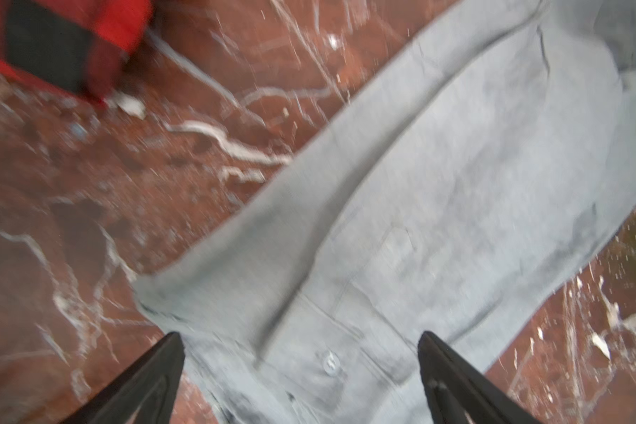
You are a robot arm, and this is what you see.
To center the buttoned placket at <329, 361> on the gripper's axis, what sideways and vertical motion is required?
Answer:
Right: 0.025 meters; down: 0.102 meters
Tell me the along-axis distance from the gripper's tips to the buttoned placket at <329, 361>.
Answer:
0.061 meters
